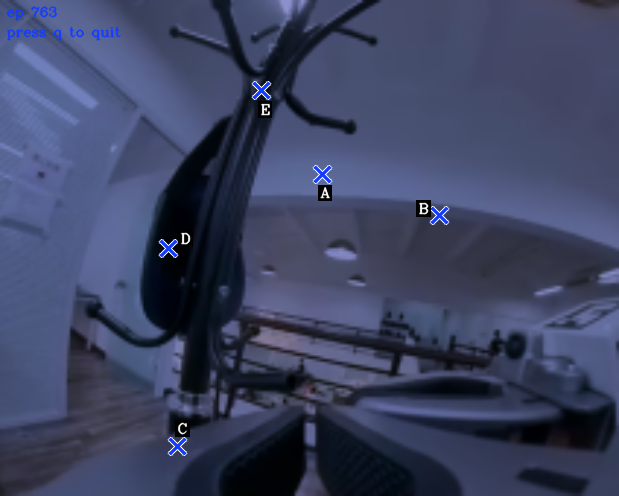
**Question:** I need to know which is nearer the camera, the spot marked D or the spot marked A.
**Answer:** The spot marked D.

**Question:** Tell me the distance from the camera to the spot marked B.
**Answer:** 6.0 ft.

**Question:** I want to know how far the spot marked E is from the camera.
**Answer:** 0.9 ft.

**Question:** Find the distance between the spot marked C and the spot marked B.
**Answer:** 7.1 ft.

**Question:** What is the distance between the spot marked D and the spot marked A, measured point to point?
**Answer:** 6.5 ft.

